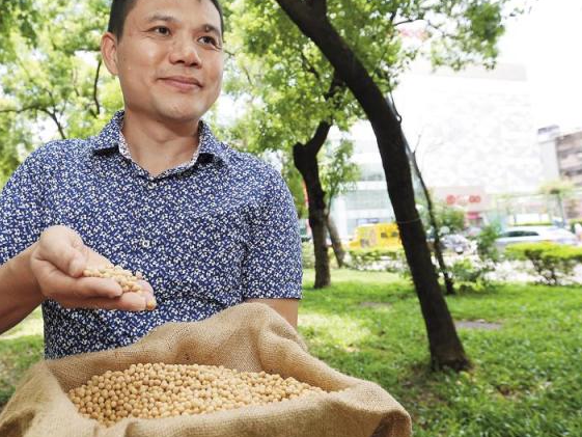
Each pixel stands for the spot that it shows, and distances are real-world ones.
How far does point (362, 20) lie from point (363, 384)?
29.2 feet

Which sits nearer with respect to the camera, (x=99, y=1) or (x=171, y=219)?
(x=171, y=219)

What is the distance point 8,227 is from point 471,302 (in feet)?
40.3

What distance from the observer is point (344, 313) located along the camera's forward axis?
38.2 feet

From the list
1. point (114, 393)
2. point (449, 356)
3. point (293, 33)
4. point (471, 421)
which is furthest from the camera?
point (293, 33)

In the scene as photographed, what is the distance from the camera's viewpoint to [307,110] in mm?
12691

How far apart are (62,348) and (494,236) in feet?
46.1

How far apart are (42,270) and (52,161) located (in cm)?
62

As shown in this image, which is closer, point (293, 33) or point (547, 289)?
point (293, 33)

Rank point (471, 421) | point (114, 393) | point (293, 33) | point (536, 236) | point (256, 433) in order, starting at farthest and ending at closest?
point (536, 236) > point (293, 33) > point (471, 421) > point (114, 393) > point (256, 433)

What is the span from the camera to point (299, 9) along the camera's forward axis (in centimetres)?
593

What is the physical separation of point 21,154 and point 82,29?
6595 millimetres

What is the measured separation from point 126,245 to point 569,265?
1581 centimetres

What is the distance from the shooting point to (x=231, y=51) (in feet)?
60.3

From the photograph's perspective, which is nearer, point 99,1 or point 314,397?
point 314,397

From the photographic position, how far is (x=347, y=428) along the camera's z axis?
1.17 meters

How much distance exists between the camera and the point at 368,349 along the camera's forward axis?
8371 millimetres

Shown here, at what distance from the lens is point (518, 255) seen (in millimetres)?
16478

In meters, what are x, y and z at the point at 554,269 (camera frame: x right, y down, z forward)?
(7.21, 1.36, 15.61)

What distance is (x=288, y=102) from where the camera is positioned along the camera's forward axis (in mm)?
12889

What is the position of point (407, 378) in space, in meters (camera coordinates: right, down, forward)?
(1.37, 1.92, 6.69)

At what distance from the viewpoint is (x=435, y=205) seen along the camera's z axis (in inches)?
603

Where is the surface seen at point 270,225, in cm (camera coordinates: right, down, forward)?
(-7, 2, 174)
